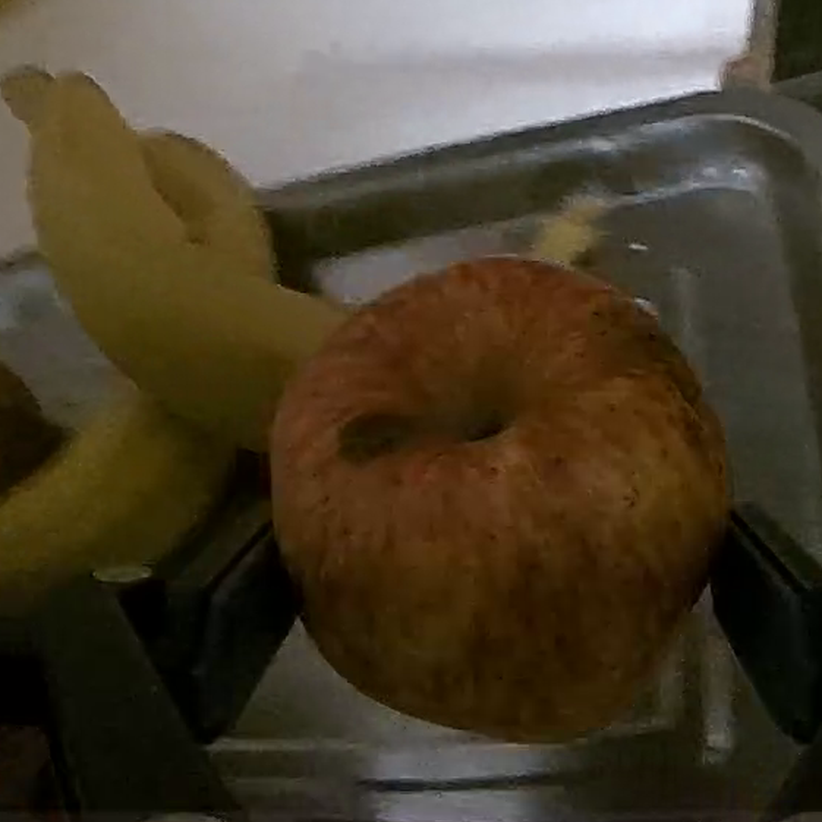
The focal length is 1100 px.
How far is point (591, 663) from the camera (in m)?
0.112
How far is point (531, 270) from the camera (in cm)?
13.8
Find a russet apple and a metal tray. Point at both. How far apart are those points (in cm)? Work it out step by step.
Russet apple: pixel (497, 453), depth: about 11.5 cm
Metal tray: pixel (733, 208), depth: about 25.9 cm
Gap in the image plane: about 6.4 cm
Depth gap = 25.9 - 11.5 = 14.4 cm
Distance = sqrt(gap in the image plane^2 + depth gap^2) = sqrt(6.4^2 + 14.4^2) = 15.8 cm
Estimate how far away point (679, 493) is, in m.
0.116
